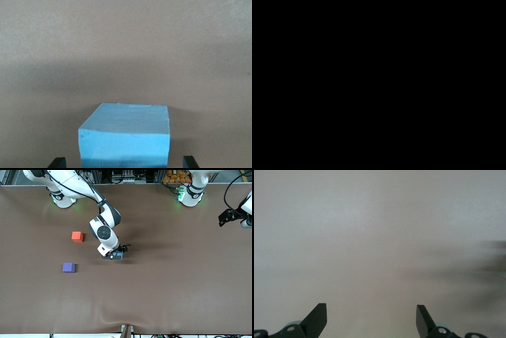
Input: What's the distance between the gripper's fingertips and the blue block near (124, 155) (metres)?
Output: 0.04 m
